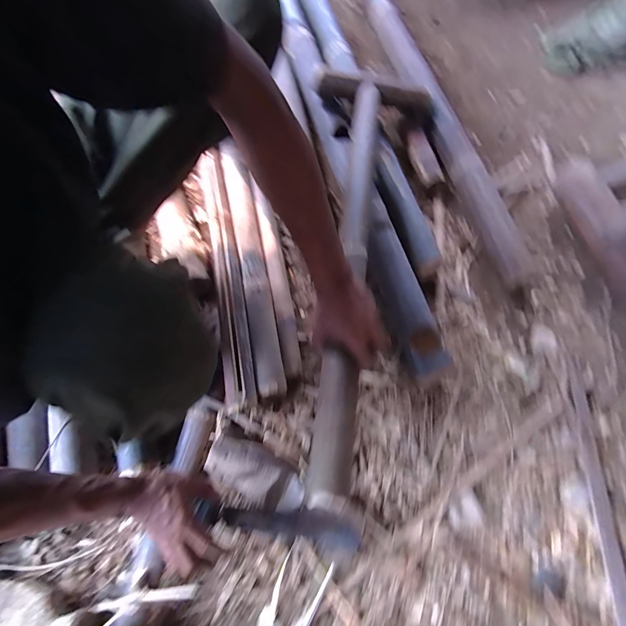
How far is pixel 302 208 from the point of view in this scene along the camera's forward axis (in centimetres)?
35.6

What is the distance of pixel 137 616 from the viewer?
1.525 ft

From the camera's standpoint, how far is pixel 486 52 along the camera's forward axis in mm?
899

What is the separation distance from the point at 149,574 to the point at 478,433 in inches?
22.61

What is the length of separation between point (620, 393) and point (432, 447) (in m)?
0.371

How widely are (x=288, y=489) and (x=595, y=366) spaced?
597 millimetres

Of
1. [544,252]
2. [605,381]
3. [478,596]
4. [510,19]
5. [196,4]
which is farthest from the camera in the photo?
[510,19]

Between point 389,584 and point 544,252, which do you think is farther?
point 544,252

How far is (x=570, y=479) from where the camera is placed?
549 millimetres

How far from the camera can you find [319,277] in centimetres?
39.8

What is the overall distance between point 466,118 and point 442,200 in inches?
12.14

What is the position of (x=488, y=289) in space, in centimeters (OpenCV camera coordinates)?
(36.0, -4.8, 67.2)

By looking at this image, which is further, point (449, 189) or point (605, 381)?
point (449, 189)

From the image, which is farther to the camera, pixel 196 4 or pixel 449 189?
pixel 449 189

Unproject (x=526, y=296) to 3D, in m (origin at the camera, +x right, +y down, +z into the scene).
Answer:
(0.435, -0.033, 0.666)

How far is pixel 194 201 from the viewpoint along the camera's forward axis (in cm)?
75.0

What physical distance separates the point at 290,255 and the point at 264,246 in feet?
0.223

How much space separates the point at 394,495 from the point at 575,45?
3.937ft

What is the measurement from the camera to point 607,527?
516 mm

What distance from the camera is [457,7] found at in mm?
948

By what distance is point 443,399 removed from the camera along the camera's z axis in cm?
60.3

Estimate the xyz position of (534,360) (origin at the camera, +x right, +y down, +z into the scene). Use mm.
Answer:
(423, 90, 626)

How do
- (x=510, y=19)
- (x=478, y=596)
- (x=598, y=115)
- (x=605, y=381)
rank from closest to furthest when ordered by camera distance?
(x=478, y=596), (x=605, y=381), (x=598, y=115), (x=510, y=19)
